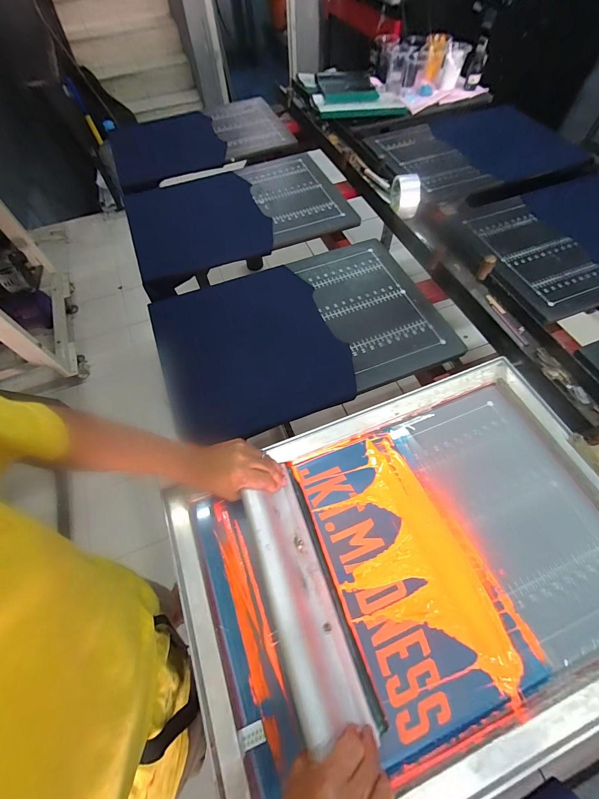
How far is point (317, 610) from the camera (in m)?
0.39
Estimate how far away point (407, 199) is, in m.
0.80
